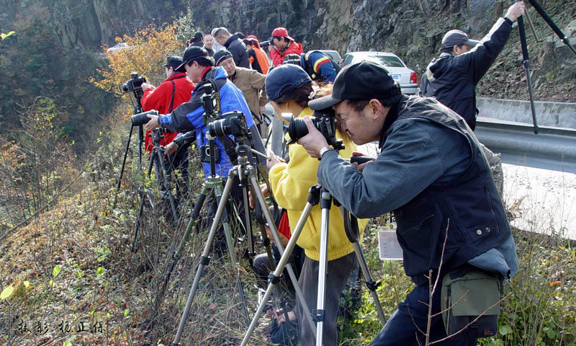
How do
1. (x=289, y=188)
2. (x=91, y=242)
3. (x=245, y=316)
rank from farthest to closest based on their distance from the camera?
(x=91, y=242), (x=245, y=316), (x=289, y=188)

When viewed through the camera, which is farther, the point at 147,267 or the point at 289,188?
the point at 147,267

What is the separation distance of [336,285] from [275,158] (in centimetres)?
83

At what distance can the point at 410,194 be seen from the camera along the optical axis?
4.93 feet

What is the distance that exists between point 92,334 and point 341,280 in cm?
158

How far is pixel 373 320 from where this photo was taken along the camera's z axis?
2.84 m

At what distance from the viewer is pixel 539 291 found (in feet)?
8.14

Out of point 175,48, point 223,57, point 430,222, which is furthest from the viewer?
point 175,48

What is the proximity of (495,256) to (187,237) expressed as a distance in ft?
6.92

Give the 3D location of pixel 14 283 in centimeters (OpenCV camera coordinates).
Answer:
(-185, 75, 286)

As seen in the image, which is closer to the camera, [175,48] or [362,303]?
[362,303]

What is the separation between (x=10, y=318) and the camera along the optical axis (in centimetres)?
215

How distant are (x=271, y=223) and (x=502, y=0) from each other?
1605 cm

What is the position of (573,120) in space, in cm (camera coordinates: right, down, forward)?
(564, -103, 831)

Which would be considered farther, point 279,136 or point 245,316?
point 279,136

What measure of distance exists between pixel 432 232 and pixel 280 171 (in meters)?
1.01

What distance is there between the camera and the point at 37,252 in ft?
13.7

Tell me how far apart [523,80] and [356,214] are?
13.4 metres

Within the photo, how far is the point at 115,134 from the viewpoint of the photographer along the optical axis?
37.5ft

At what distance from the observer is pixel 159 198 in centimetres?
385

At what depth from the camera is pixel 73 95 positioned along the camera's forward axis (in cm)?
3325

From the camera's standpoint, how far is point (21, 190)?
5.88 m

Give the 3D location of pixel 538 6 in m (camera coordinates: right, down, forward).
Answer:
(2.31, -1.53, 3.88)
